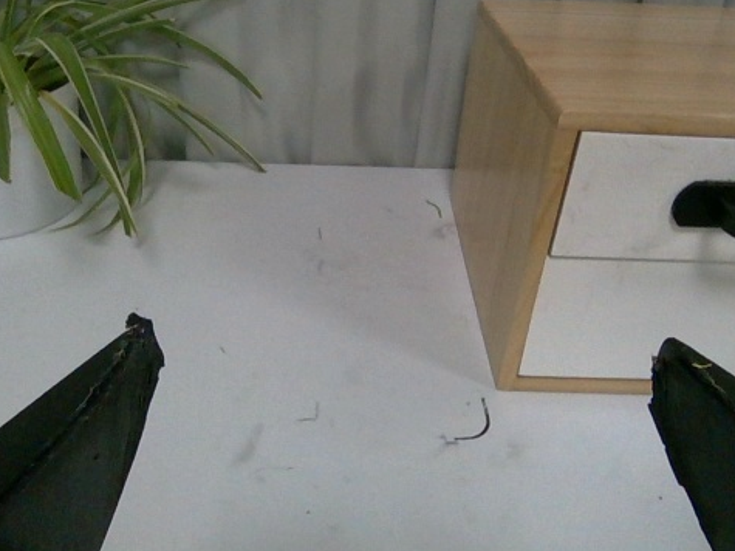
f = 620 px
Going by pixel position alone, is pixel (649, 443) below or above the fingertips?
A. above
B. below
B
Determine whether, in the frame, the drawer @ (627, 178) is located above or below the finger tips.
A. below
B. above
B
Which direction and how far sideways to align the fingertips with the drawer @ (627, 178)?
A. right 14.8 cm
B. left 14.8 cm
A
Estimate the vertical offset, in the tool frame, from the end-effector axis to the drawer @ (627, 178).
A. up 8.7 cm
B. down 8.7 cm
B
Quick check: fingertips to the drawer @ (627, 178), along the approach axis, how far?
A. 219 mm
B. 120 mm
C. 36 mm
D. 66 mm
A
